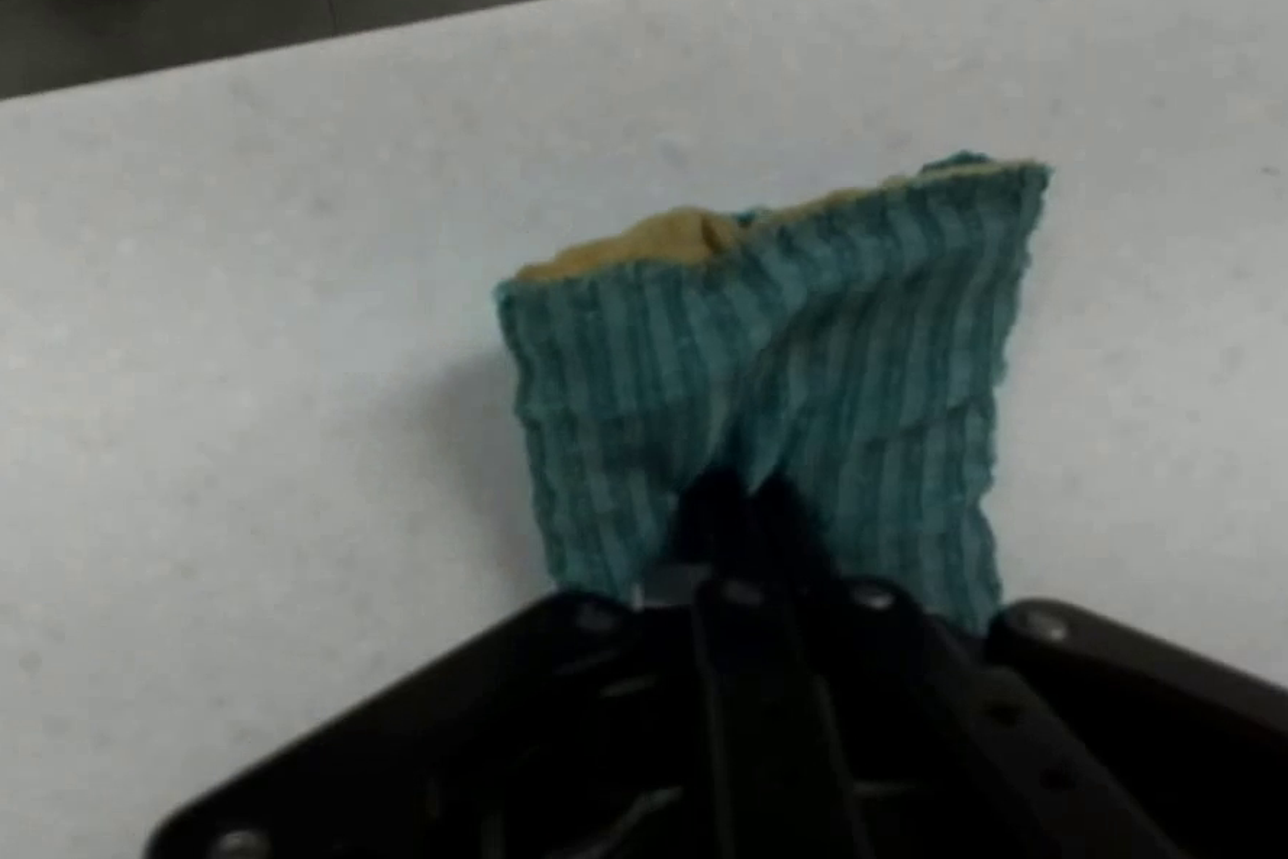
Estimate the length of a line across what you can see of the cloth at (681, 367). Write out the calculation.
Real size ≈ 7.2 cm
Edge pixels: (511, 354), (991, 391)
Size in the image = √((991 - 511)² + (391 - 354)²) = 481 px
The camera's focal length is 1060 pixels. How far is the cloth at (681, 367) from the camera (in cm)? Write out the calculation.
Depth = focal length · real size / size in the image = 1060 · 7.2 / 481 = 15.9 cm
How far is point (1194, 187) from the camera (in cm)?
17.8
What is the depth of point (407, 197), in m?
0.17
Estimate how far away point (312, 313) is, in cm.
16.7
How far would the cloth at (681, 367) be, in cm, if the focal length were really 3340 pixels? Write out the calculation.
Depth = focal length · real size / size in the image = 3340 · 7.2 / 481 = 50.0 cm
